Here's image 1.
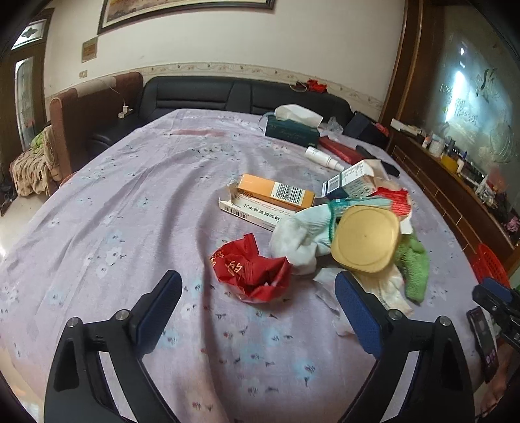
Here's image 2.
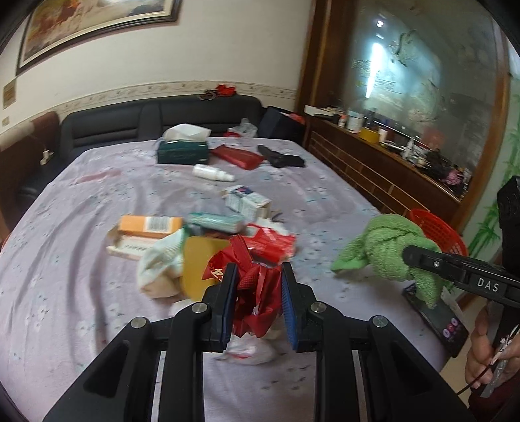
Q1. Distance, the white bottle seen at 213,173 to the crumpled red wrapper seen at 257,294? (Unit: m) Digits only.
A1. 0.382

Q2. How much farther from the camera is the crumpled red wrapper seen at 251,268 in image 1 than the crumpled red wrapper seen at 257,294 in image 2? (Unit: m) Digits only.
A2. 0.058

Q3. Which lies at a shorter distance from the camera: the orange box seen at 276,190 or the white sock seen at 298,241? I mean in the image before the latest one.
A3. white sock

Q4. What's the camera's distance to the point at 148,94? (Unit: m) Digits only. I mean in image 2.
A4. 1.328

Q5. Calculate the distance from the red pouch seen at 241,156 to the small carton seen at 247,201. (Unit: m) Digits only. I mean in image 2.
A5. 0.260

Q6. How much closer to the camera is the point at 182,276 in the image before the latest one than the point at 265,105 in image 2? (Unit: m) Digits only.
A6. 1.525

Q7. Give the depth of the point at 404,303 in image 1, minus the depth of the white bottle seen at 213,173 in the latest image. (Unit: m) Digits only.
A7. -0.308

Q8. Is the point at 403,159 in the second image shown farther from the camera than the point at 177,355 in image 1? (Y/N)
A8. Y

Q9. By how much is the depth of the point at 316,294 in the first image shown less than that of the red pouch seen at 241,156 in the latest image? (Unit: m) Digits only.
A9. 0.372

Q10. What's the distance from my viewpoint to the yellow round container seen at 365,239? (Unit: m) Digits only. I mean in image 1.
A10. 0.163

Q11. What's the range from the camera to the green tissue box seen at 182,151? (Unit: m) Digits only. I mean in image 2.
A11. 0.485

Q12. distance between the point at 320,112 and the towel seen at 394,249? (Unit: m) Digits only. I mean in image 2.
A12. 1.234

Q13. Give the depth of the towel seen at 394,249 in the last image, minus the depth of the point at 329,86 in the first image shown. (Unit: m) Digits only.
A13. -1.246

